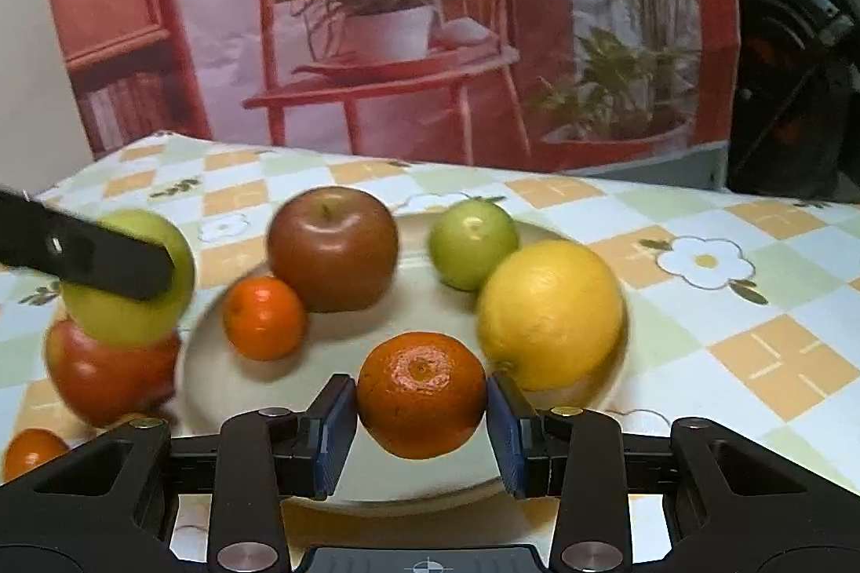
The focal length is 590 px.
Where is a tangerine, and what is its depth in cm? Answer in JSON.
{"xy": [420, 393], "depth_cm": 13.0}
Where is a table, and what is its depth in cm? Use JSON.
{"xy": [800, 327], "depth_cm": 23.7}
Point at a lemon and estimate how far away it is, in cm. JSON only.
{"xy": [549, 316], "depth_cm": 20.4}
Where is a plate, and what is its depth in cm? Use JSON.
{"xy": [212, 359], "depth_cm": 25.7}
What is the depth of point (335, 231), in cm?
26.8
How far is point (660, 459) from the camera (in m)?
0.085
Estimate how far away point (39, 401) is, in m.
0.260
